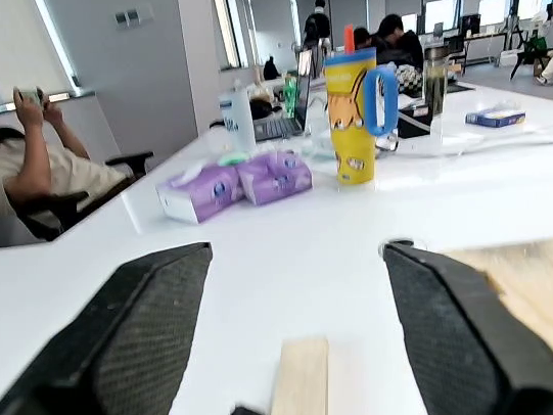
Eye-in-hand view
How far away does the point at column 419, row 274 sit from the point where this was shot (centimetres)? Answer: About 7.4 centimeters.
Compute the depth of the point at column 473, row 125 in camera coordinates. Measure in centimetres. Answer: About 77.2 centimeters.
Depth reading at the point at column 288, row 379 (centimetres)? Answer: About 20.7 centimeters.
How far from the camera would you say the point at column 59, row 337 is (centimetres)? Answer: About 5.5 centimeters.
